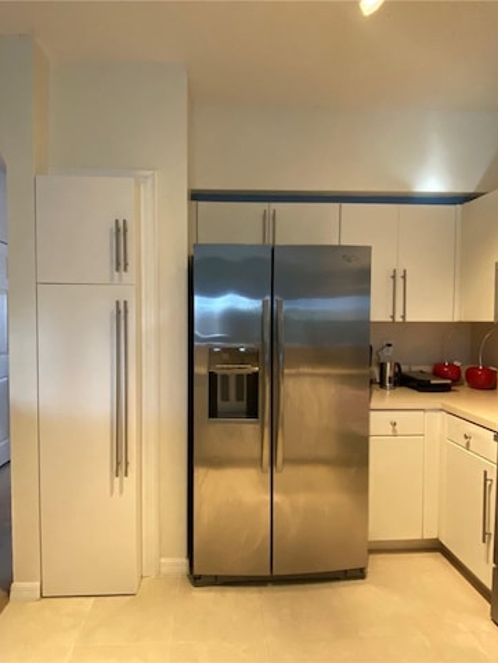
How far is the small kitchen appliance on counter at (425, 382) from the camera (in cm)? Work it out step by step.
Edge pixels: (400, 375), (451, 390)
True size ≈ 33.5 cm
Apparent size = √((451 - 400)² + (390 - 375)²) = 53 px
Focal length ≈ 430 px
Distance = focal length × true size / apparent size = 430 × 33.5 / 53 = 271.8 cm
